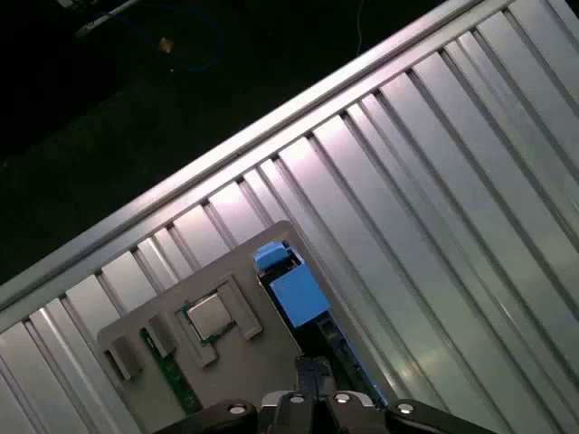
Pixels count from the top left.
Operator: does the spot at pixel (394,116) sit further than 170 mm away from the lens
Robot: Yes.
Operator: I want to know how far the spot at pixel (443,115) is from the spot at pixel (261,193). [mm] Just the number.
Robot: 193
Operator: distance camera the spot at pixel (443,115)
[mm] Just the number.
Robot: 348
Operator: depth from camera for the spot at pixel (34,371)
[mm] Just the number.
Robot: 331
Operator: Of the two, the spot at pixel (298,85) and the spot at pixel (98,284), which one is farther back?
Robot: spot at pixel (298,85)
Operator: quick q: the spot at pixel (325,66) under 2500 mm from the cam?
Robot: Yes.
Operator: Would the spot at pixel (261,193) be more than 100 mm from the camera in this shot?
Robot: Yes.
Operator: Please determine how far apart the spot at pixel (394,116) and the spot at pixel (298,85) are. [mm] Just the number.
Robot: 887
